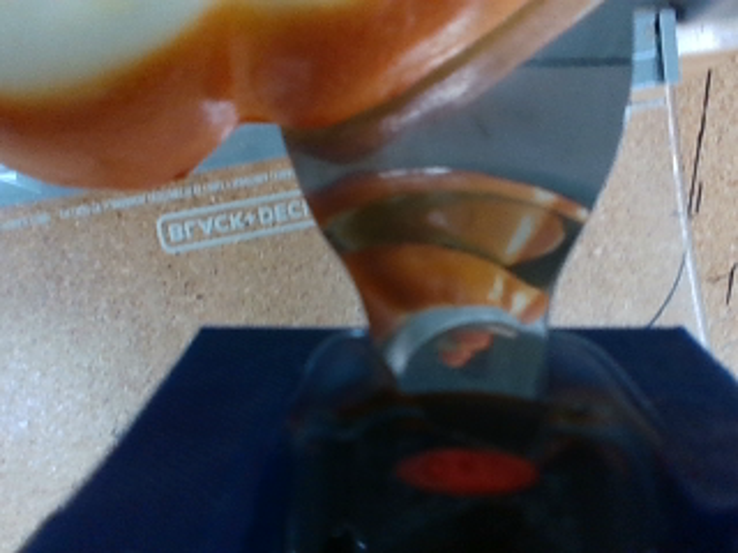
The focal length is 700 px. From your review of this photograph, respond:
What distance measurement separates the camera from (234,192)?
0.226 metres

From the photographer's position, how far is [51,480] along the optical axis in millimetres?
265

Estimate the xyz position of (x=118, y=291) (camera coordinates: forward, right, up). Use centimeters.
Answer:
(27.1, -10.0, -0.6)

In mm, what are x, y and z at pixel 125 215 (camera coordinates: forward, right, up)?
(271, -98, 23)

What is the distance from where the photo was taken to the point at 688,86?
1.005 ft

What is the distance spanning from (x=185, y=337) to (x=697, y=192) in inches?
8.74

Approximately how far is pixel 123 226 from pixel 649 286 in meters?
0.215

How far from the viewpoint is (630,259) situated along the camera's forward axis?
29.9 cm

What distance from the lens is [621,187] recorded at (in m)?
0.299

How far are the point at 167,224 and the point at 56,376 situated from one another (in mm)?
84

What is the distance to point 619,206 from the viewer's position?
0.299 metres

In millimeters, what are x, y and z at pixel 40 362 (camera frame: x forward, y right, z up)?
(266, -128, -33)

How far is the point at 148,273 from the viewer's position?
0.273m

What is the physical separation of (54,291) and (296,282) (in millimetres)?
90

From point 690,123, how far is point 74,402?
0.276 metres

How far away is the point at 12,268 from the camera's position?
26.6 centimetres

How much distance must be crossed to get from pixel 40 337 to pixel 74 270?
2.8 centimetres

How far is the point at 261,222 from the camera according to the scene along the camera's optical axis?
22.9cm
